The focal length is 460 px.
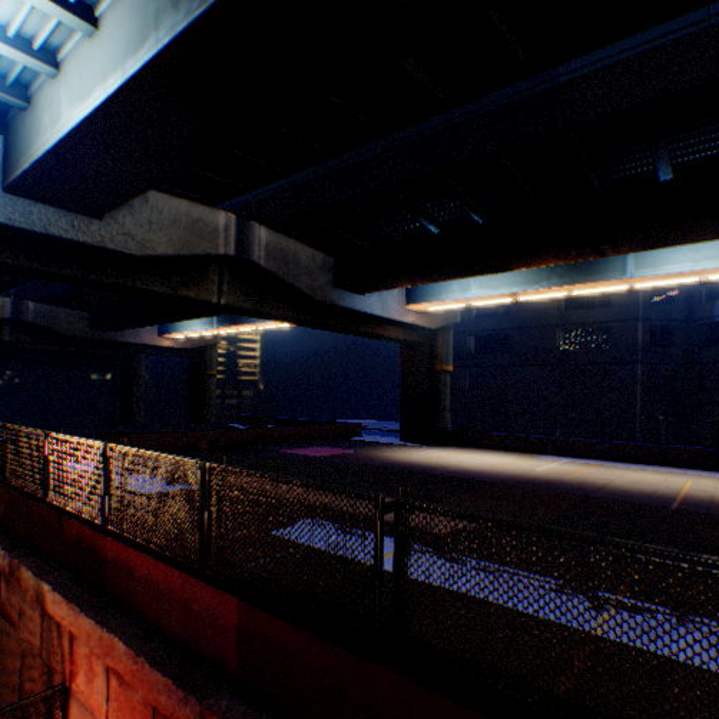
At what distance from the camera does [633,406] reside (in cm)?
3024

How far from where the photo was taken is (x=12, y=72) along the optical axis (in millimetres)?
10074

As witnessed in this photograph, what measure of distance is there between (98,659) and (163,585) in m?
1.82

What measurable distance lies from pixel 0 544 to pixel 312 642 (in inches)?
308

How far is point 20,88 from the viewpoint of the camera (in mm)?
10569

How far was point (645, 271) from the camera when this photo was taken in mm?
17046

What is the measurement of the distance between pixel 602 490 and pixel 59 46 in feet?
57.6

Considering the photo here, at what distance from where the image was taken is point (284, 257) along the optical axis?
18182mm

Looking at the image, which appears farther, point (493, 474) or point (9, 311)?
point (9, 311)

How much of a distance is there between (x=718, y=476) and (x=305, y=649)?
66.8ft

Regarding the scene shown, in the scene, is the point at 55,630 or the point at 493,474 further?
the point at 493,474

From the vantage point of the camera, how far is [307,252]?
1909 centimetres

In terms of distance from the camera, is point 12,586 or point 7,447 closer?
point 12,586

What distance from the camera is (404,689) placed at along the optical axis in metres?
3.13

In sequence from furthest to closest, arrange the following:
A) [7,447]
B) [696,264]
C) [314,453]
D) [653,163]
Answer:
[314,453]
[696,264]
[653,163]
[7,447]

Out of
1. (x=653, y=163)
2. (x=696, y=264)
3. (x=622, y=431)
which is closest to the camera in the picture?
(x=653, y=163)

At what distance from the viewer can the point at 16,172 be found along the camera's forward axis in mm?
11157

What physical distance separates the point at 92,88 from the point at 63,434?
5871 mm

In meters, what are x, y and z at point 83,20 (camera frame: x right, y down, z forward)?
(-4.42, -5.44, 8.14)

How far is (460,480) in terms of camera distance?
15.8 metres

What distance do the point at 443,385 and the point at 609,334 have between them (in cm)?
1342

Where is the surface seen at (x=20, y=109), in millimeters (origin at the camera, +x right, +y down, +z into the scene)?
(-7193, -5294, 10694)

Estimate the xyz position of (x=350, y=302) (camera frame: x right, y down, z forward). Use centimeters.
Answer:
(-34, -249, 2098)
